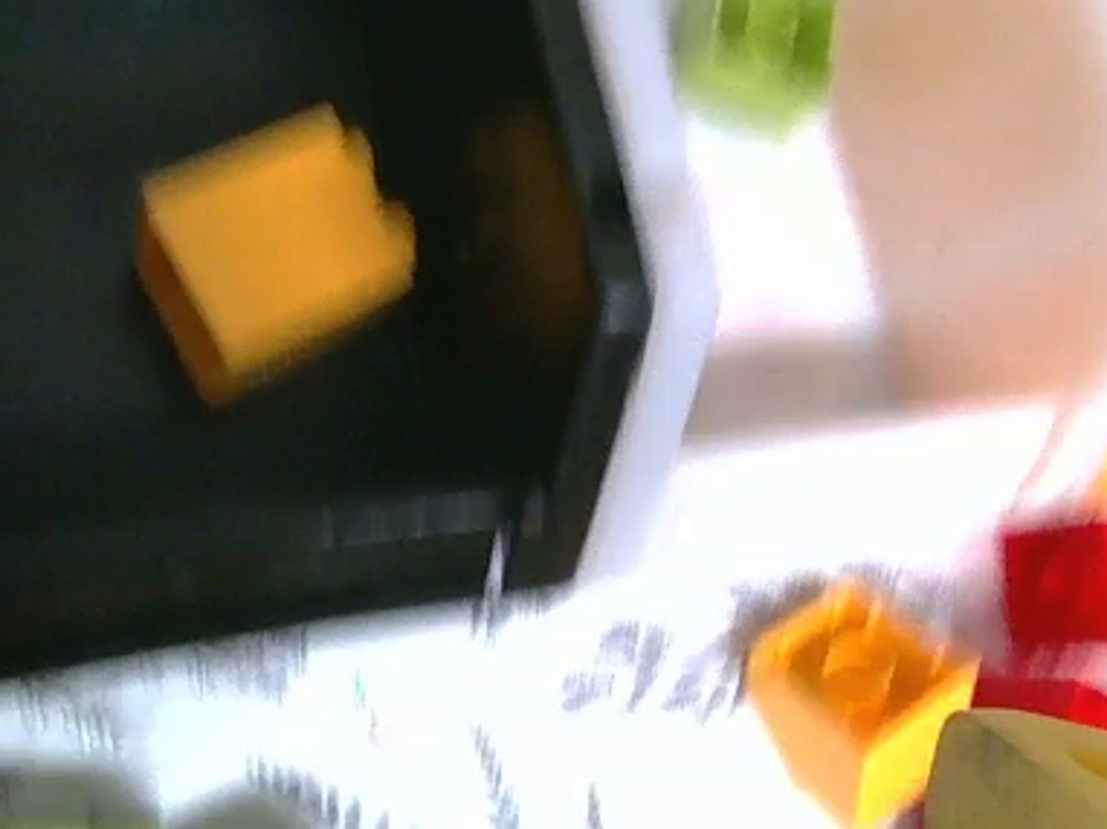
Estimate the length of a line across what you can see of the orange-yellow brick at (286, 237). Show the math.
Real size ≈ 4.5 cm
Opposite edges: (158, 306), (378, 188)
Size in pixels = √((378 - 158)² + (306 - 188)²) = 250 px
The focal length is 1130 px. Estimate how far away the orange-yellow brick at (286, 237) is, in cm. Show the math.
Depth = focal length · real size / size in pixels = 1130 · 4.5 / 250 = 20.3 cm
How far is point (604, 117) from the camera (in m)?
0.17
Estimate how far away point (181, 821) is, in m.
0.20
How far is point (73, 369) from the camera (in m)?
0.21
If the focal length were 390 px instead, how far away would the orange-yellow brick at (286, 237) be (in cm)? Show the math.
Depth = focal length · real size / size in pixels = 390 · 4.5 / 250 = 7.0 cm
